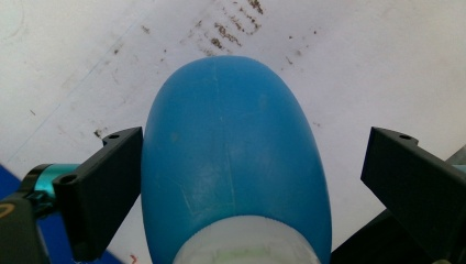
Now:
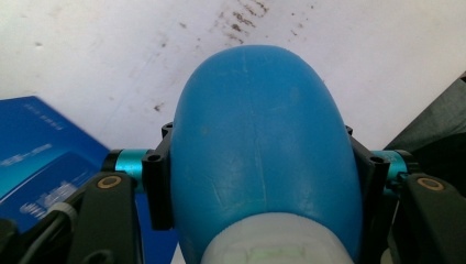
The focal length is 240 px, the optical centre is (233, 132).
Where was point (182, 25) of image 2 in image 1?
[145, 30]
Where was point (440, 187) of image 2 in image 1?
on the gripper
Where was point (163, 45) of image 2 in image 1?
[115, 52]
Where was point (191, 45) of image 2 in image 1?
[154, 57]
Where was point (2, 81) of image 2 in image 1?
out of view
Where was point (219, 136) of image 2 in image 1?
moved
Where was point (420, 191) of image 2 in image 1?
on the gripper
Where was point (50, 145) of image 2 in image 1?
out of view
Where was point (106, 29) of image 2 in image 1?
[35, 16]
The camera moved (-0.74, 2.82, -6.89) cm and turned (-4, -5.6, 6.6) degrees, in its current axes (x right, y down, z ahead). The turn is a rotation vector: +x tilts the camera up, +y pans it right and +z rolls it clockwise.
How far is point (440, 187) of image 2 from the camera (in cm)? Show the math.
In image 1: it moves with the camera, so can't triangulate
Estimated depth ≈ 7.0 cm
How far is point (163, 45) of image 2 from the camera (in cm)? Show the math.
In image 1: (115, 52)
Lens distortion: small
Without the rotation = (115, 52) rotated by (4, 5.6, -6.6) degrees = (131, 50)
Disparity in x = 131 - 163 = -32 px
Pixels from centre = 131 - 233 = -102 px
Depth = (focal length × move right - pixels from centre × move ahead) / disparity = (240 × (-0.74) - (-102) × (-6.89)) / (-32) = (-177.6 - 702.78) / (-32) = -880.38 / (-32) = 27.5 cm
